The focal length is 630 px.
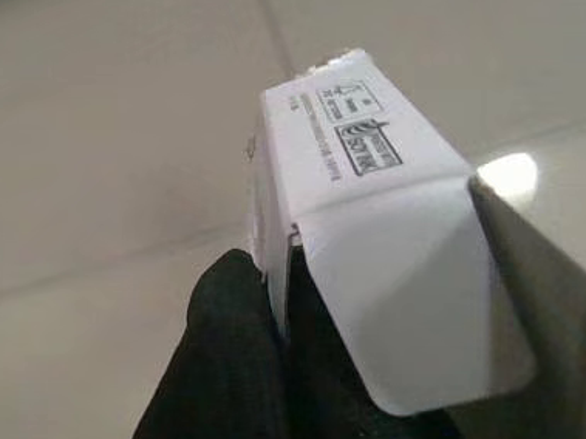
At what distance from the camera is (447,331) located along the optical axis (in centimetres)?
6.7

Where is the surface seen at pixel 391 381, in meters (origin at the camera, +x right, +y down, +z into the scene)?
(0.010, 0.016, 0.065)

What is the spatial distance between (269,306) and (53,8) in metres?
0.899

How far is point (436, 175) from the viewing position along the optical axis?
0.270ft

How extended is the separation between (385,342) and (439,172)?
0.027m

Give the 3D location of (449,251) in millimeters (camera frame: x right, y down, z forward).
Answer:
(17, 4, 73)

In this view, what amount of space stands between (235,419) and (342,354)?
0.014 meters

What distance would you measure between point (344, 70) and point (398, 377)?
82mm

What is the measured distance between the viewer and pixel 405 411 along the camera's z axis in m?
0.064

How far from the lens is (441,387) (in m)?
0.065

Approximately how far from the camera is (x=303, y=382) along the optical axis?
65 millimetres

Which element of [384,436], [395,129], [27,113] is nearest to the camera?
[384,436]

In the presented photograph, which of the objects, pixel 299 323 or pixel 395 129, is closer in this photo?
pixel 299 323

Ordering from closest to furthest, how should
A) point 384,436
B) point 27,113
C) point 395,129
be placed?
point 384,436 → point 395,129 → point 27,113

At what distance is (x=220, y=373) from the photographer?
61mm

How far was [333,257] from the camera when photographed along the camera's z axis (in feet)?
0.241

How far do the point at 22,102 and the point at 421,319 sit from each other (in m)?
0.854

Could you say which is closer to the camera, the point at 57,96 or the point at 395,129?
the point at 395,129

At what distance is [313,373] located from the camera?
6.6cm

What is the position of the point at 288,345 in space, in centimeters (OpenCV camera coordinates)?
(-0.1, 1.4, 7.0)

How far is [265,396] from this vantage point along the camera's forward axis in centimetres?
6.0
